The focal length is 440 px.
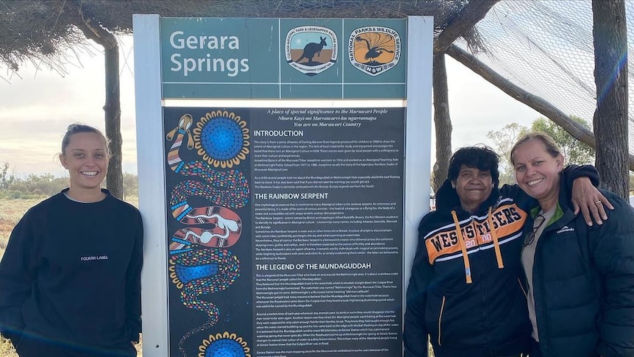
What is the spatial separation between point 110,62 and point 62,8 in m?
1.19

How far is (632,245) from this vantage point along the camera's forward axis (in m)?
2.01

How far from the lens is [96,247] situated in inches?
91.6

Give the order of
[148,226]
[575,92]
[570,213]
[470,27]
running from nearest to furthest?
[570,213], [148,226], [470,27], [575,92]

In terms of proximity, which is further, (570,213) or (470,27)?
(470,27)

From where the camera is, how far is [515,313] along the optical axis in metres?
2.34

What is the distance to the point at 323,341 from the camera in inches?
104

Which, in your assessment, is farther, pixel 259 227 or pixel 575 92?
pixel 575 92

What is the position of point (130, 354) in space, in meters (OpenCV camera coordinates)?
(-1.05, 0.99, 2.47)

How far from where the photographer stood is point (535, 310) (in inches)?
87.9

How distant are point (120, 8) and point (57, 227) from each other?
4.66ft

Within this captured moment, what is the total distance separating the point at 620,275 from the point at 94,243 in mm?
2593

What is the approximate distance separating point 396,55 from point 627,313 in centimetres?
172

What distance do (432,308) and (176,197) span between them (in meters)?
1.58

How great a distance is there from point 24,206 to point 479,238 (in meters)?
15.8

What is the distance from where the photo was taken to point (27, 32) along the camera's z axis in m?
3.09

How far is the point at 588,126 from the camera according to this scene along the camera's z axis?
5.75 meters

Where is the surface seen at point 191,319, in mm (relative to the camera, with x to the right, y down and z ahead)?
(-740, 829, 2584)

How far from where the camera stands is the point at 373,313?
2641mm

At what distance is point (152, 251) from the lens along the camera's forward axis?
2523mm

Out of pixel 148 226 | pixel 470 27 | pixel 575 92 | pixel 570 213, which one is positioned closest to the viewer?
pixel 570 213

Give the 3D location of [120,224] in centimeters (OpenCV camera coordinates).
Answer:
(-108, 26, 242)
